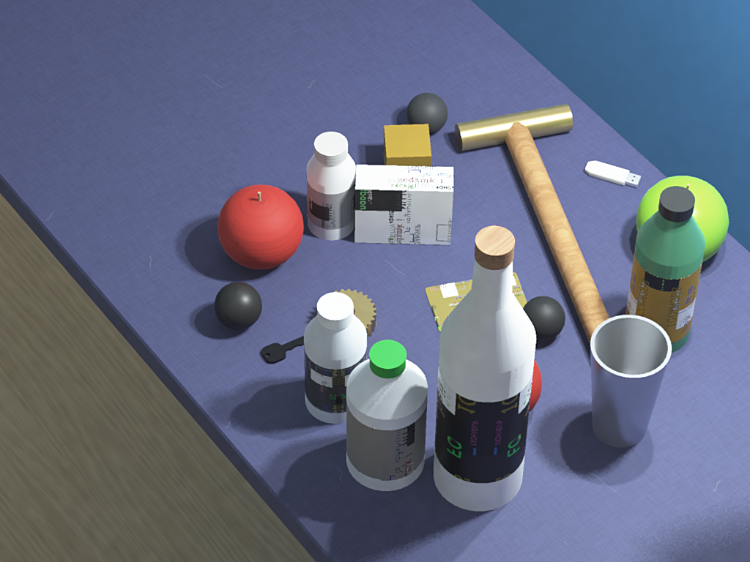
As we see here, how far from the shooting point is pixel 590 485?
203.7 cm

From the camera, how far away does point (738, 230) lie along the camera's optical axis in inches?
107.00

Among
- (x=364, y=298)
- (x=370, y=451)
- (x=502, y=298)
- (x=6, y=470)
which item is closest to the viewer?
(x=502, y=298)

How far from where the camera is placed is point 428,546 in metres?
1.994

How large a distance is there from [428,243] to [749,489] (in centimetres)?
38.4

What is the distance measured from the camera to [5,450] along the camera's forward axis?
3136 mm

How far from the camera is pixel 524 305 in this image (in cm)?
212.9

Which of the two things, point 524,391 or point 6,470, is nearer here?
point 524,391

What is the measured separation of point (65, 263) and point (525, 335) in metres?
0.528

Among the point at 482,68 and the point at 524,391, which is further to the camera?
the point at 482,68

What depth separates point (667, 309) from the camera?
2.082m

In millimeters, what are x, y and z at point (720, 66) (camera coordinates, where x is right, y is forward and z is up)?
(374, 2598, 232)

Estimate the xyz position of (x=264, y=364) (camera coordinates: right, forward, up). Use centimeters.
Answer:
(-9.8, 211.8, -7.4)

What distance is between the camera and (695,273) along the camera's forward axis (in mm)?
2060

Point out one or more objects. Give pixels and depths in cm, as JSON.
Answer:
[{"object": "plug", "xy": [611, 173], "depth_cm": 226.3}, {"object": "bottle", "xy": [332, 356], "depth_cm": 200.9}]

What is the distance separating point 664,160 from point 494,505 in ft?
2.841

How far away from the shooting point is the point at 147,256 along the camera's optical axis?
219.9 centimetres

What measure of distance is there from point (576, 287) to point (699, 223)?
4.89 inches
